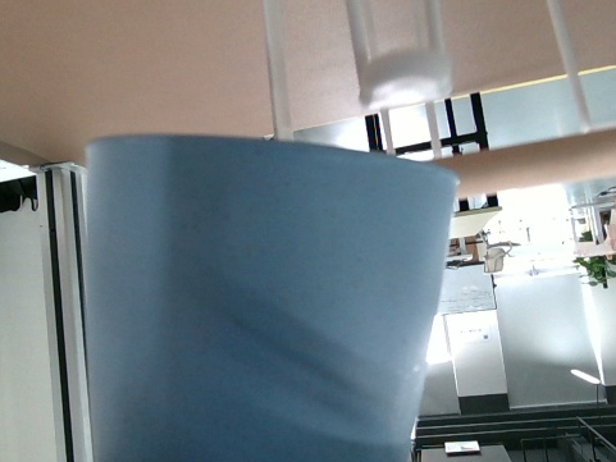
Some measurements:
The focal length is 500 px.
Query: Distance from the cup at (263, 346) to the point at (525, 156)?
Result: 9.4 centimeters
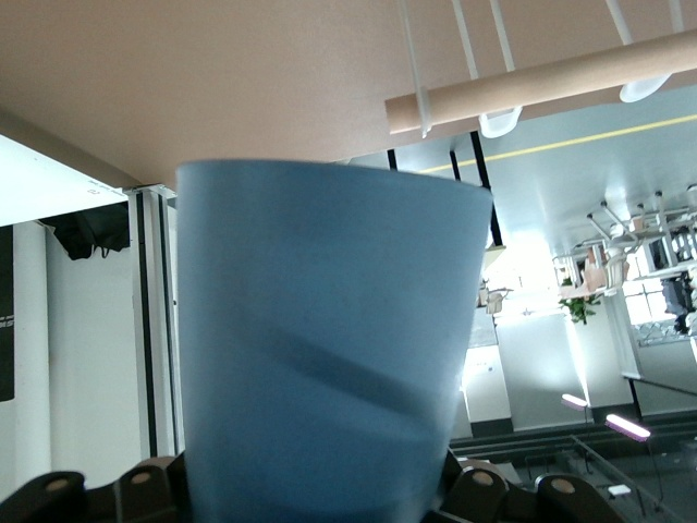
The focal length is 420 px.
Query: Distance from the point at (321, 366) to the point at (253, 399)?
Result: 1.6 centimeters
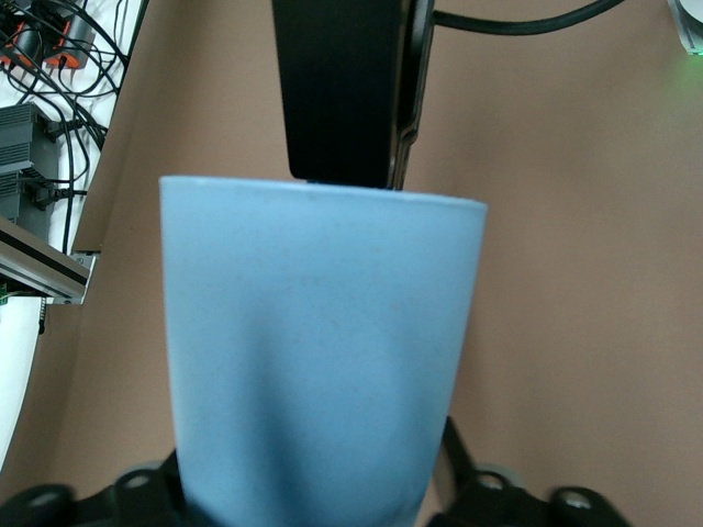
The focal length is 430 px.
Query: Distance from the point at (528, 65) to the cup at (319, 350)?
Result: 72.3 centimeters
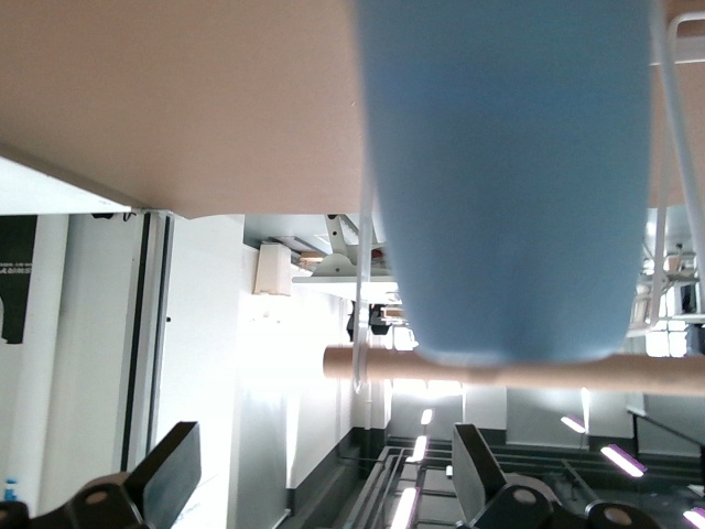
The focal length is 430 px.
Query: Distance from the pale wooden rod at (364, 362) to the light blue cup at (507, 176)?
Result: 8.3 centimeters
